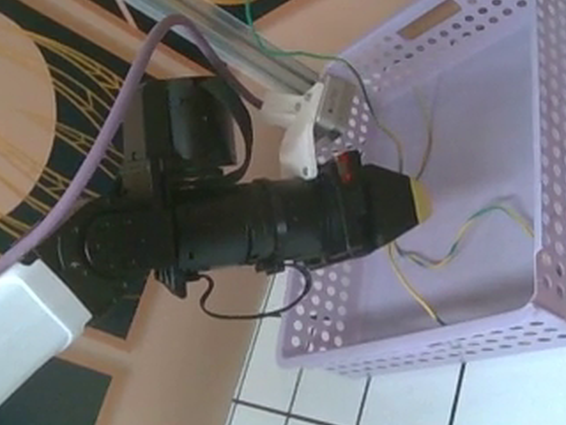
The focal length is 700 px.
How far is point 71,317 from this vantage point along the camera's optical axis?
389 mm

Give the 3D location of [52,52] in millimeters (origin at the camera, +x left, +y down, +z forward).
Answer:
(262, -182, 778)

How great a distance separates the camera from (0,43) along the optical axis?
29.34 inches

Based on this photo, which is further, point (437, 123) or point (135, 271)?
point (437, 123)

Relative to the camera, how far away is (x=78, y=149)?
2.581 feet

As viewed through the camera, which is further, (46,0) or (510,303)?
(46,0)

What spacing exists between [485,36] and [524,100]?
0.089 meters

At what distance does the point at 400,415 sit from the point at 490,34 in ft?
1.150

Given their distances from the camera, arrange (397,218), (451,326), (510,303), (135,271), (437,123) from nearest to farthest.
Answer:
(135,271) → (451,326) → (397,218) → (510,303) → (437,123)

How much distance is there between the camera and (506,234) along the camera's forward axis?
0.559 meters

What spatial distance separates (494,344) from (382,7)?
42.3 cm

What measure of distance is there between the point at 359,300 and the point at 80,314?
1.075 ft

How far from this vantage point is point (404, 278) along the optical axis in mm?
627

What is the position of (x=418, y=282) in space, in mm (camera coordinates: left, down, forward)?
(-116, 61, 613)

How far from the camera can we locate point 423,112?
70.6 centimetres

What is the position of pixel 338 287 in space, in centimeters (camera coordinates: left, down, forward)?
(-5.1, 7.0, 65.9)

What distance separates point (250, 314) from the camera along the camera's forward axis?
2.704ft

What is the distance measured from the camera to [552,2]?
0.550 metres

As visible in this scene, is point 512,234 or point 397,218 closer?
point 397,218

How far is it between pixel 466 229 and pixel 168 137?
0.923 ft

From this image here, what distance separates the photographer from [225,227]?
0.443 m

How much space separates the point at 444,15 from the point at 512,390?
0.341m

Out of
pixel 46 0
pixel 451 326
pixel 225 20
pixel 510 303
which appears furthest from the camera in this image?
pixel 225 20
